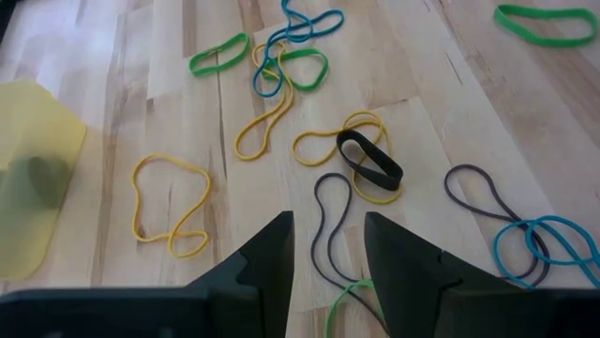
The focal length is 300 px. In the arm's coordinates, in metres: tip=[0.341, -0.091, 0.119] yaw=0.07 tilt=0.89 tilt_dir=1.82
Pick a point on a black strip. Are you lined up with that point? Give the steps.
Black strip: at (386, 181)
Spot straight below the gripper: (354, 281)
Gap right in the image ≈ 0.029 m
Gap up in the image ≈ 0.061 m
Image right, in the arm's axes = (cos(yaw), sin(yaw)) = (cos(0.07), sin(0.07)) = (0.998, 0.070)
Image up, in the arm's axes = (-sin(yaw), cos(yaw)) = (-0.070, 0.998)
Move = gap right × image right + gap up × image up = 0.029 × (0.998, 0.070) + 0.061 × (-0.070, 0.998) = (0.025, 0.063) m
New position = tip + move = (0.341, -0.091) + (0.025, 0.063) = (0.366, -0.028) m
Distance to move = √(0.025² + 0.063²) = 0.068 m
Lined up (within 0.02 m)? 0.068 ≥ 0.02, so no
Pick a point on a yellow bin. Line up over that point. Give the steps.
Yellow bin: at (42, 130)
Spot straight below the gripper: (354, 281)
Gap right in the image ≈ -0.279 m
Gap up in the image ≈ 0.139 m
Image right, in the arm's axes = (cos(yaw), sin(yaw)) = (cos(0.07), sin(0.07)) = (0.998, 0.070)
Image up, in the arm's axes = (-sin(yaw), cos(yaw)) = (-0.070, 0.998)
Move = gap right × image right + gap up × image up = -0.279 × (0.998, 0.070) + 0.139 × (-0.070, 0.998) = (-0.288, 0.119) m
New position = tip + move = (0.341, -0.091) + (-0.288, 0.119) = (0.053, 0.028) m
Distance to move = √((-0.288)² + 0.119²) = 0.312 m
Lined up before the move (within 0.02 m)? 0.312 ≥ 0.02, so no
